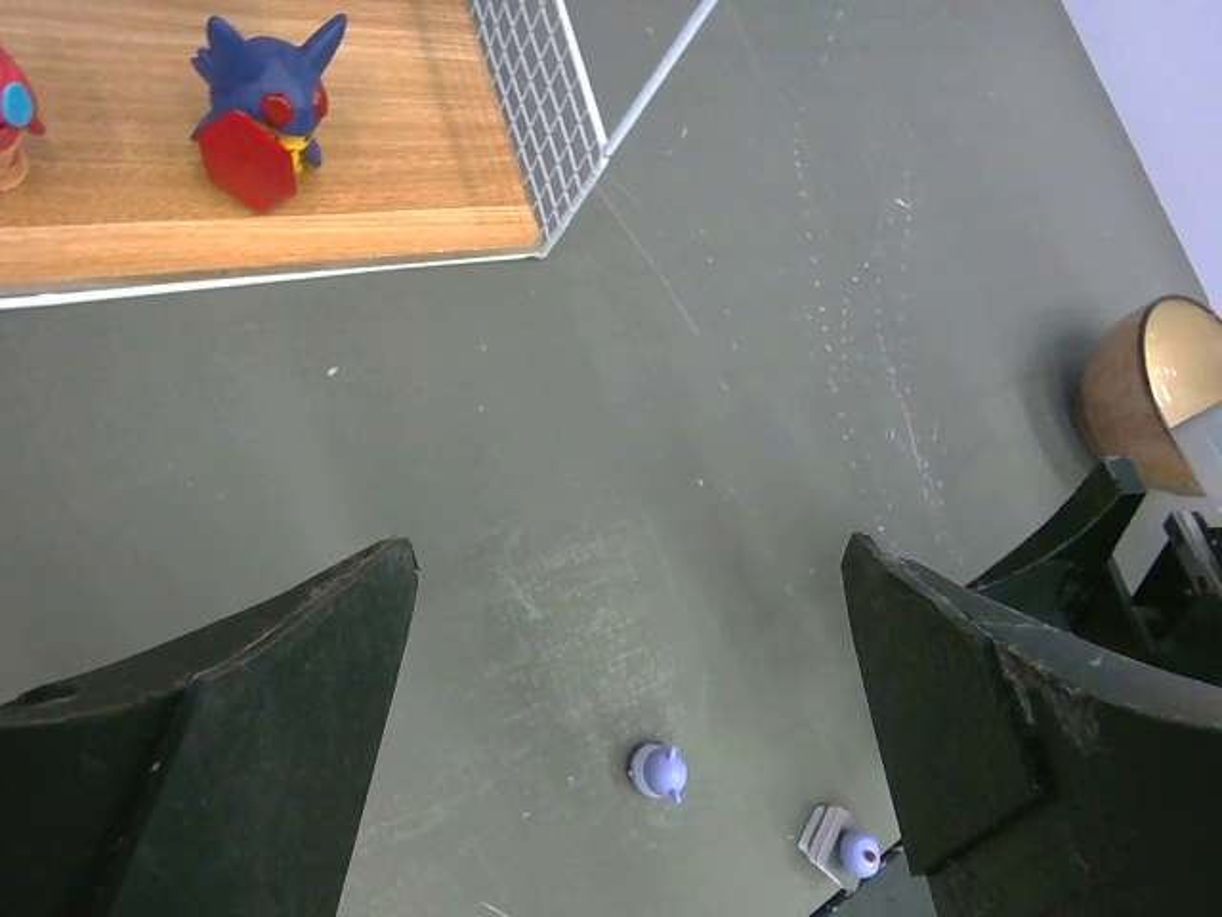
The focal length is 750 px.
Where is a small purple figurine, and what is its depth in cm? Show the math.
Location: (655, 765)
Edge pixels: (652, 798), (663, 745)
Span in the image = √((663 − 652)² + (798 − 745)²) = 54 px
True span ≈ 2.0 cm
Distance from the camera = focal length × true span ÷ span in the image = 750 × 2.0 ÷ 54 = 27.8 cm
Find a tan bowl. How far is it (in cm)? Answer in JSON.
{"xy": [1177, 352], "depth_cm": 49.3}
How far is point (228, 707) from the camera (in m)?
0.08
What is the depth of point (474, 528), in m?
0.30
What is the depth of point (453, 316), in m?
0.32
